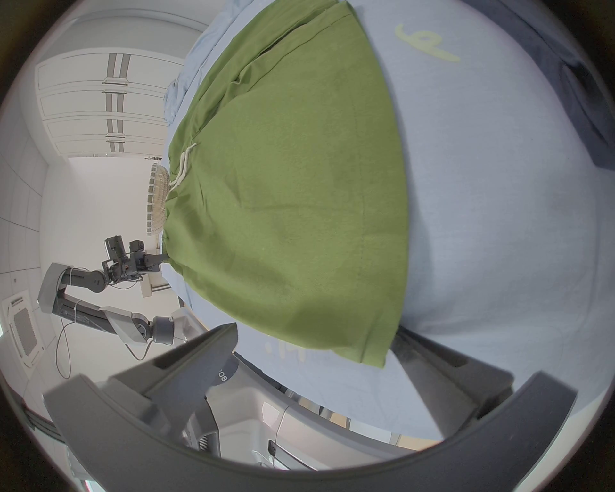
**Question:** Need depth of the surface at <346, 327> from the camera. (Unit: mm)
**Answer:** 84 mm

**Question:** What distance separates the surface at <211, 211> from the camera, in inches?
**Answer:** 6.8 in

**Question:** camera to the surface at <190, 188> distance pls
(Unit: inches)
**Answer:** 8.6 in

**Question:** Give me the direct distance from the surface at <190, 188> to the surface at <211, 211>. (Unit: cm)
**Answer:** 9.9 cm

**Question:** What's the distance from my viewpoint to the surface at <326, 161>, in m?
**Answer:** 0.079 m

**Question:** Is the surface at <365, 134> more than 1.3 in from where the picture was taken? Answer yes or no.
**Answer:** yes

